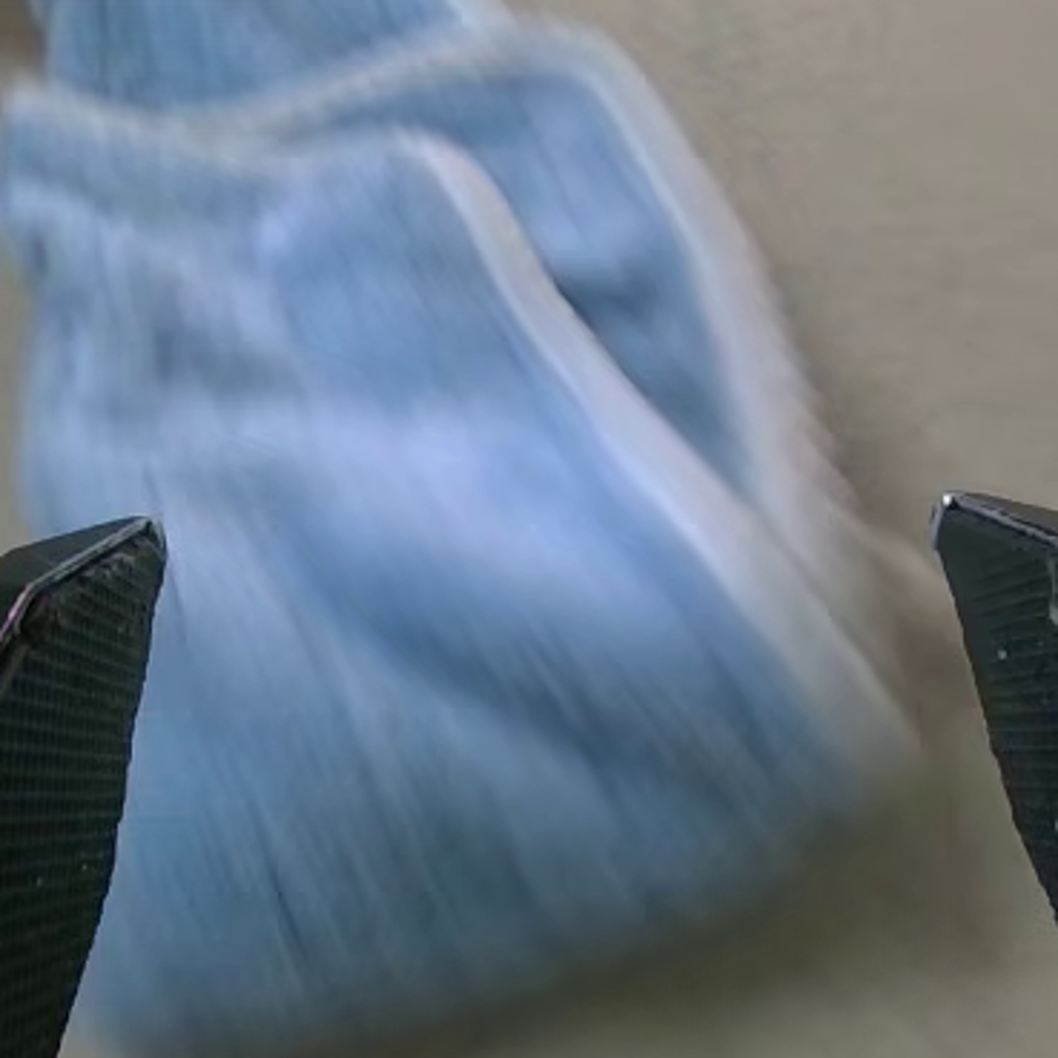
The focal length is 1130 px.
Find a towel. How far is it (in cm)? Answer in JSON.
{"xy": [399, 299], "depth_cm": 19.4}
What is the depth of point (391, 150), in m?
0.211
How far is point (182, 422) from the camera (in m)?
0.192
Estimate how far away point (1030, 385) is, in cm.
19.6
